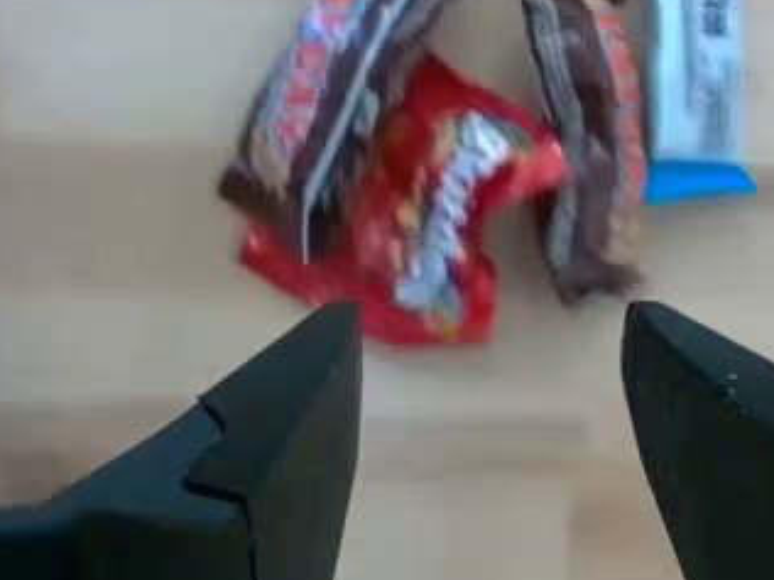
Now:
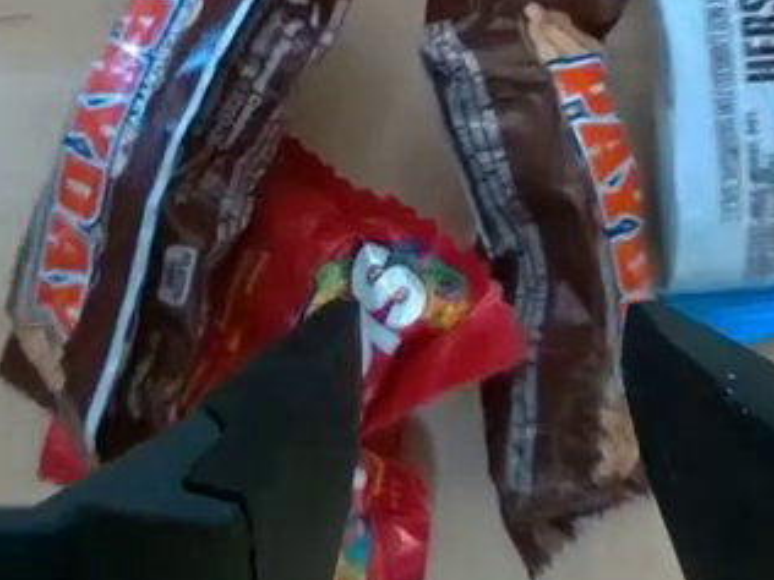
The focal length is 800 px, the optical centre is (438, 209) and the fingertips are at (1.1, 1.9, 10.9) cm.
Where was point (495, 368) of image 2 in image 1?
[549, 188]
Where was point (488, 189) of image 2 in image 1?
[552, 79]
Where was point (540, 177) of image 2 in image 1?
[585, 70]
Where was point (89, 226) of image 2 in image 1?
[315, 85]
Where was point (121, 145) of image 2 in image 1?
[341, 37]
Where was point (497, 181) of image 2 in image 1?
[558, 74]
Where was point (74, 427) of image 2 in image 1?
[292, 204]
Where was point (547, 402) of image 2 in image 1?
[581, 211]
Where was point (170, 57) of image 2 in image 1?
out of view
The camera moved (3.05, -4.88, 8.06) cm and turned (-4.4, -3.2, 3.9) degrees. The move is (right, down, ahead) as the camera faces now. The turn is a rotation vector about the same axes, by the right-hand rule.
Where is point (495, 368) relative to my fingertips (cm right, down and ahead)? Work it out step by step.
Match in image 1: (549, 188)
Lens distortion: small
With the camera's turn undone = (549, 188) rotated by (4.4, 3.2, -3.9) degrees = (592, 117)
Parallax in y = 117 − 368 = -251 px
Pixels from centre = 117 − 209 = -92 px
Depth = (focal length × move down − pixels from centre × move ahead) / parallax = (800 × (-4.88) − (-92) × 8.06) / (-251) = (-3904 − (-741.52)) / (-251) = -3162.48 / (-251) = 12.6 cm
Right of the camera = (x − centre x) × depth / focal length = (495 − 438) × 12.6 / 800 = 0.9 cm
Down from the camera = (y − centre y) × depth / focal length = (368 − 209) × 12.6 / 800 = 2.5 cm
From the fingertips = (right, down, depth) − fingertips = (0.9, 2.5, 12.6) − (1.1, 1.9, 10.9) = (-0.2, 0.6, 1.7) cm
Between the fingers? maybe
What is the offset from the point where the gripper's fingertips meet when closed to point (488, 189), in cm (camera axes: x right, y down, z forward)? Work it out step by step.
Match in image 1: (552, 79)
Lens distortion: small
With the camera's turn undone = (552, 79) rotated by (4.4, 3.2, -3.9) degrees = (589, 4)
Parallax in y = 4 − 189 = -185 px
Pixels from centre = 4 − 209 = -205 px
Depth = (focal length × move down − pixels from centre × move ahead) / parallax = (800 × (-4.88) − (-205) × 8.06) / (-185) = (-3904 − (-1652.3)) / (-185) = -2251.7 / (-185) = 12.2 cm
Right of the camera = (x − centre x) × depth / focal length = (488 − 438) × 12.2 / 800 = 0.8 cm
Down from the camera = (y − centre y) × depth / focal length = (189 − 209) × 12.2 / 800 = -0.3 cm
From the fingertips = (right, down, depth) − fingertips = (0.8, -0.3, 12.2) − (1.1, 1.9, 10.9) = (-0.3, -2.2, 1.3) cm
Between the fingers? no
